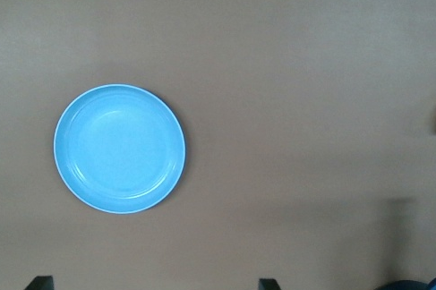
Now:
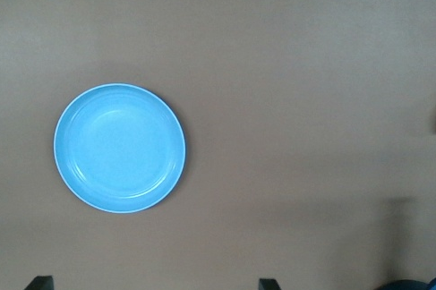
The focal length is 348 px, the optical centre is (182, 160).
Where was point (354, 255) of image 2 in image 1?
[354, 255]
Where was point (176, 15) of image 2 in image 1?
[176, 16]
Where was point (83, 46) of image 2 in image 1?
[83, 46]
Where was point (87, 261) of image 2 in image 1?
[87, 262]
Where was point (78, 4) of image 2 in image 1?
[78, 4]
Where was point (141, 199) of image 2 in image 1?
[141, 199]
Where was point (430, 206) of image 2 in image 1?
[429, 206]
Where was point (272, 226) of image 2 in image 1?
[272, 227]
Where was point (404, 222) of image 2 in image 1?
[403, 222]
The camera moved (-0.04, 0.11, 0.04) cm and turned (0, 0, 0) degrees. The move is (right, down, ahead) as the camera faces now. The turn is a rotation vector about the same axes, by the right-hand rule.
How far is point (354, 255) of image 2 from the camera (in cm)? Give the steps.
Match in image 1: (354, 255)
Lens distortion: small
Without the rotation = (354, 255) rotated by (0, 0, 0) degrees = (354, 255)
Parallax in x = 354 - 354 = 0 px, too small to triangulate
Depth ≈ 57.6 cm
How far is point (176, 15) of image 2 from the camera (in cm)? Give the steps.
Match in image 1: (176, 16)
Lens distortion: small
Without the rotation = (176, 16) rotated by (0, 0, 0) degrees = (176, 16)
Parallax in y = 16 - 15 = 1 px, too small to triangulate
Depth ≈ 50.4 cm
